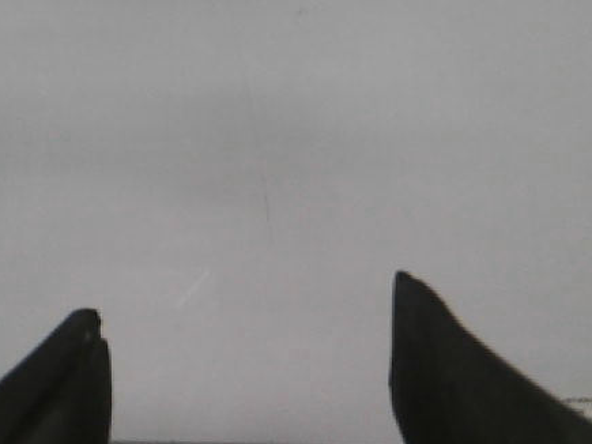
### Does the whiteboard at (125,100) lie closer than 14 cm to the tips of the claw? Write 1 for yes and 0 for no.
0

